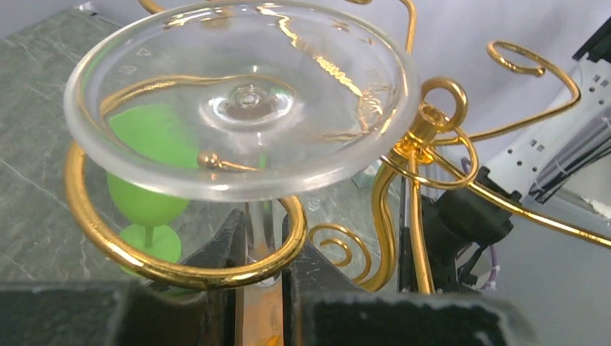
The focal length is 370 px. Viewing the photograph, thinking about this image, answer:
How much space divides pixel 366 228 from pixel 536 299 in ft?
0.947

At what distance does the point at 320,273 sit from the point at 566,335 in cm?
63.7

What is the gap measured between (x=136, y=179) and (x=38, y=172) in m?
0.447

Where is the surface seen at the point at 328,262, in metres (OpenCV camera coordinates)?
(0.006, 0.023, 0.095)

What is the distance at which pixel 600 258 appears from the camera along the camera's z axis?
0.720m

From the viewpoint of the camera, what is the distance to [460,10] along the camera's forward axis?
0.619 metres

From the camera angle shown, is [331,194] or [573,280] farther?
[573,280]

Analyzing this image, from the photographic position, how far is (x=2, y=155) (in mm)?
428

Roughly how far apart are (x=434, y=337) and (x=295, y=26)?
0.134 m

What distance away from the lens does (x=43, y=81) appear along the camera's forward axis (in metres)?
0.531

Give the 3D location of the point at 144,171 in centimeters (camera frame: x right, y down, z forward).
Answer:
(-3.9, 0.0, 8.7)

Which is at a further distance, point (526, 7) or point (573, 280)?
point (573, 280)

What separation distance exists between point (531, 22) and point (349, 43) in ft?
2.024

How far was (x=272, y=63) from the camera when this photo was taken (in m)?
0.135

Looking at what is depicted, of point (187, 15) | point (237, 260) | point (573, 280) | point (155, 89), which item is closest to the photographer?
point (237, 260)

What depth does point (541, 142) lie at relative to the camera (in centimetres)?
46.2

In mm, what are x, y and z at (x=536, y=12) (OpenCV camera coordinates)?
(363, -253, 601)

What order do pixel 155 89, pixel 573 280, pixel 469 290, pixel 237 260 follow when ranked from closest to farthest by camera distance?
pixel 237 260, pixel 155 89, pixel 469 290, pixel 573 280

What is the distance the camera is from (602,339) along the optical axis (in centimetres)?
57.3

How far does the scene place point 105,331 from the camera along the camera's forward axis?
0.101 feet

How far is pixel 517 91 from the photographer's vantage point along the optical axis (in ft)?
2.260

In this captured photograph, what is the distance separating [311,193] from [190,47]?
44.2cm

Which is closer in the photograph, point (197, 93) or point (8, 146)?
point (197, 93)
